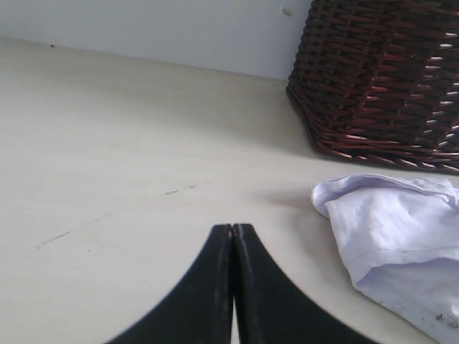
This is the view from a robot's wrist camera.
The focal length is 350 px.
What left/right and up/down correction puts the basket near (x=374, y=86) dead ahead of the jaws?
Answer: Right 172 mm / up 1 mm
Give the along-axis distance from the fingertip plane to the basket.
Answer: About 325 mm
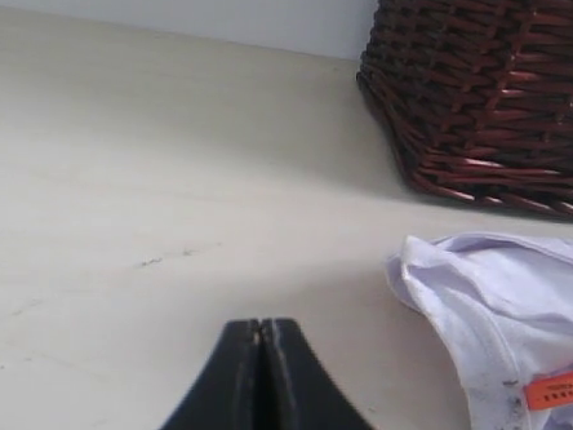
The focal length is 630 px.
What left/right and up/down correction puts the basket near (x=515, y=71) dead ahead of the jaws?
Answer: Right 172 mm / up 1 mm
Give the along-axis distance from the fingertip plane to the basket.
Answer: About 325 mm
